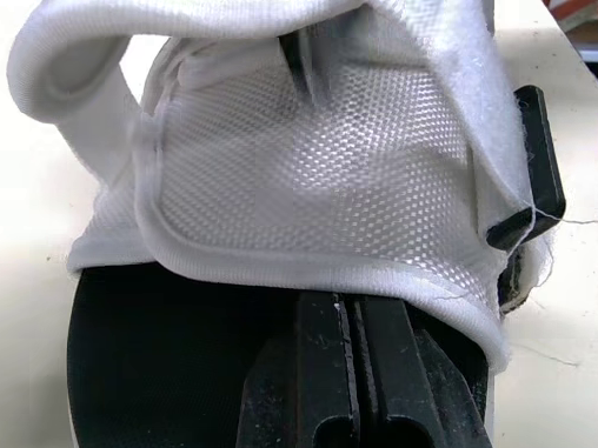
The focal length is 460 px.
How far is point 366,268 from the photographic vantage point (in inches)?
2.95

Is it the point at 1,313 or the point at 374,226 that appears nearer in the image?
the point at 374,226

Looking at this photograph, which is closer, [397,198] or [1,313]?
[397,198]

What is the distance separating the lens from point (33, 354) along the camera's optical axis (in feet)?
0.357

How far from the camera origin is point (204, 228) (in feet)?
0.275

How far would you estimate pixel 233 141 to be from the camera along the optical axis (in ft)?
0.297

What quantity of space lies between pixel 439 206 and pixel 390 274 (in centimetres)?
1.7

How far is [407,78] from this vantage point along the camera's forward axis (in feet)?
0.289

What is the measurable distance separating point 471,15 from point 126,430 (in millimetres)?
96

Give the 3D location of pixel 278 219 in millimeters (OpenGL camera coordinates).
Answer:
(-4, 1, -81)

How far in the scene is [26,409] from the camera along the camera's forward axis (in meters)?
0.099

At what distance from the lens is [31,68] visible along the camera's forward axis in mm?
72

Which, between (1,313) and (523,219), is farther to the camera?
(1,313)

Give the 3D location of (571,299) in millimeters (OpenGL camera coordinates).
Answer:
(71, -20, -120)

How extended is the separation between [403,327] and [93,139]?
75mm

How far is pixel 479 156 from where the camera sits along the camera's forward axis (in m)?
0.081

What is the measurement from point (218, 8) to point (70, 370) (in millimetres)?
78
